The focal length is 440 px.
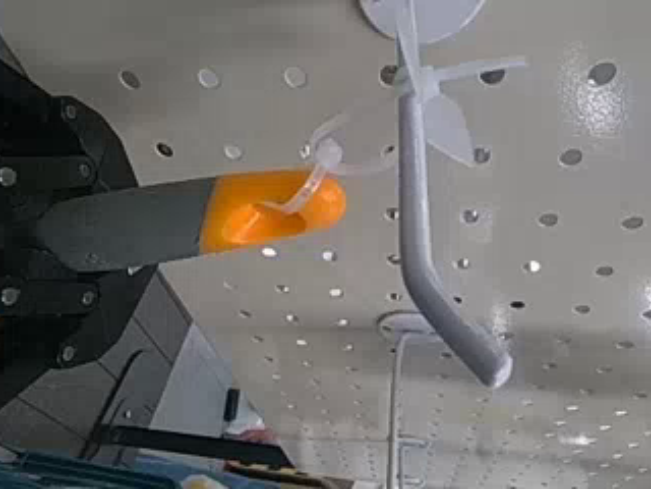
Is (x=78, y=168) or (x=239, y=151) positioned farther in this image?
(x=239, y=151)

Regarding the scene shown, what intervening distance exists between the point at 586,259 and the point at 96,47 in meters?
0.194

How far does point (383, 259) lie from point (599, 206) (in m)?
0.086

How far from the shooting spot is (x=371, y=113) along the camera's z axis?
0.141 m

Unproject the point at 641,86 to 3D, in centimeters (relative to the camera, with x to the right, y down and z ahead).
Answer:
(8.8, -4.4, 11.9)

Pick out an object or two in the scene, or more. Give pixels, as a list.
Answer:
- white hook (416, 223)

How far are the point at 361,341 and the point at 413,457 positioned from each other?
23.3 centimetres

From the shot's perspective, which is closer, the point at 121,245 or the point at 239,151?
the point at 121,245

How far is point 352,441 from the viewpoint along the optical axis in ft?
1.354

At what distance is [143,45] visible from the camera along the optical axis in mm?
138

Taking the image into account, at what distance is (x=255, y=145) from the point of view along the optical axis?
161mm

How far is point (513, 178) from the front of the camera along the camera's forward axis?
0.151m

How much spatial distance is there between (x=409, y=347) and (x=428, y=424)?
13.1 cm

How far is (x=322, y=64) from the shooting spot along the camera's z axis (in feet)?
0.434

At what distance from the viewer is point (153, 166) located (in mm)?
179

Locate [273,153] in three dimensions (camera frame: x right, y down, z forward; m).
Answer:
(-0.019, -0.033, 0.162)

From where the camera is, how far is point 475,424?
332 mm

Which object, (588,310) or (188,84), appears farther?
(588,310)
